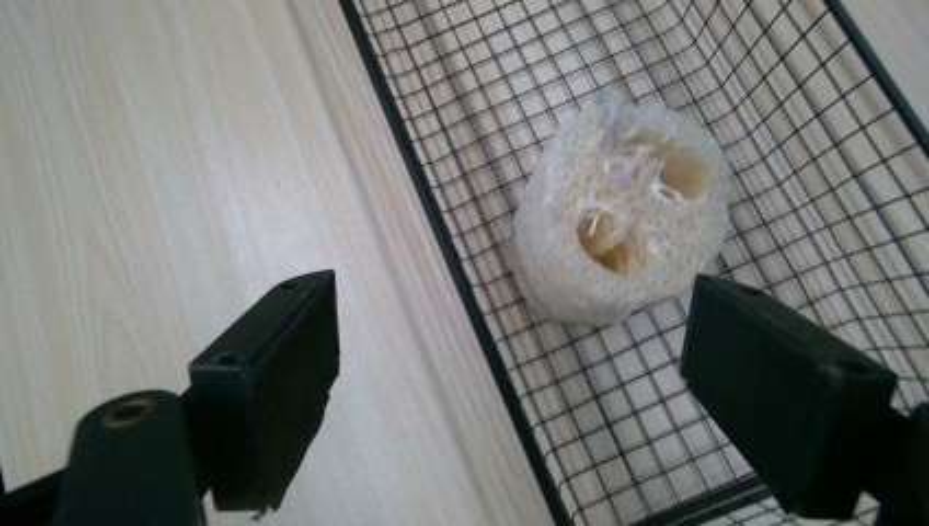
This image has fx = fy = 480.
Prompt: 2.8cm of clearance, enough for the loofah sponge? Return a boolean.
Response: False

